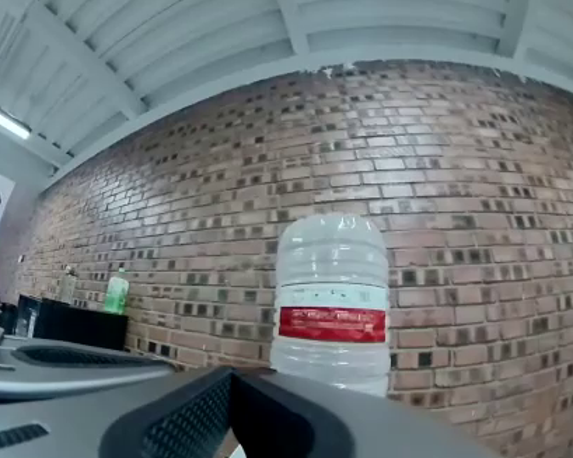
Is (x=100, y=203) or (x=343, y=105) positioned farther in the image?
(x=100, y=203)

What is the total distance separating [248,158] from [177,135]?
24.55 inches

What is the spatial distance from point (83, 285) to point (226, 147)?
3.899 feet

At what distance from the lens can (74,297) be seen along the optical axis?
0.850 metres

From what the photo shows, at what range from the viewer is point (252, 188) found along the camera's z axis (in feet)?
2.874

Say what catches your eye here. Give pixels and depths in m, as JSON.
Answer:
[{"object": "bottle", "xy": [332, 293], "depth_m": 0.355}]

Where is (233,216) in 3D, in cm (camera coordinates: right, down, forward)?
(-21.2, -5.4, 83.9)

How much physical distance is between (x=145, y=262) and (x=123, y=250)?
20.8 centimetres

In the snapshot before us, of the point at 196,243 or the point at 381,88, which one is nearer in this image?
the point at 196,243

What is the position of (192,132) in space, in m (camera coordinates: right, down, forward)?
(-0.534, -0.603, 1.156)

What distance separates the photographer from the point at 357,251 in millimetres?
390

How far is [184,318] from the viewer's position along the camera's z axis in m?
0.692

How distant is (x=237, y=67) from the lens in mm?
1422

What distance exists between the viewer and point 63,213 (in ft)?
4.186

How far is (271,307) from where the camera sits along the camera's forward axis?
0.663 meters

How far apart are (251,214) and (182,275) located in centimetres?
37.4

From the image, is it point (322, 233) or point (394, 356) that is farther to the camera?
point (394, 356)

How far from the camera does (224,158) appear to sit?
0.988m
